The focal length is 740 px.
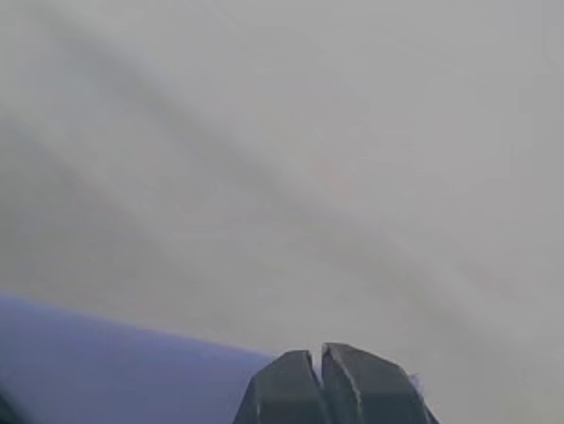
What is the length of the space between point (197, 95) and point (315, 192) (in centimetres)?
3.6

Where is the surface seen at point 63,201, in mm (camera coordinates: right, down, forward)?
(-39, -2, 131)

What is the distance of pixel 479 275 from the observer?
128 mm

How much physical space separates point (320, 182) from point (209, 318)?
40 millimetres

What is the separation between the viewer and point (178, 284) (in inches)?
4.67

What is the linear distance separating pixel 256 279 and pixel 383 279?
0.022 m

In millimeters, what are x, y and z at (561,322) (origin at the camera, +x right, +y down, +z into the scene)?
(46, 18, 122)

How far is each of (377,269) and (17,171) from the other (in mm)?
68

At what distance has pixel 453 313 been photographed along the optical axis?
0.399 feet

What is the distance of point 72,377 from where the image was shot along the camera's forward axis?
0.101 metres

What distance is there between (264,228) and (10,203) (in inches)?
1.77

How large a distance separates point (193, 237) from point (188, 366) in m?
0.028

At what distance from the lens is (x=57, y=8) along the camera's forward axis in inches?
6.82

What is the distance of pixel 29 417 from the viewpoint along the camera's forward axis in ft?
0.310

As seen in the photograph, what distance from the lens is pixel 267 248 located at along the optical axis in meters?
0.128

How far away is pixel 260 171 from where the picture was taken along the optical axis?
142 millimetres

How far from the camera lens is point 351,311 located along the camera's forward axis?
4.72 inches

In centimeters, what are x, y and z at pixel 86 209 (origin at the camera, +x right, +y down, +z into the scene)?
(-3.5, 0.0, 13.0)
